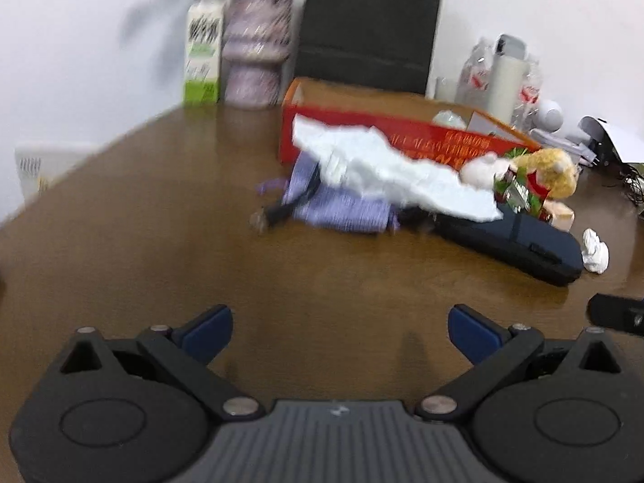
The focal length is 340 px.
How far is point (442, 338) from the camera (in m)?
0.182
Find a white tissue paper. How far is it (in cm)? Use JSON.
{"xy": [355, 158], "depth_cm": 25.2}
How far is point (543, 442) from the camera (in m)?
0.042
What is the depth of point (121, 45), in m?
0.618
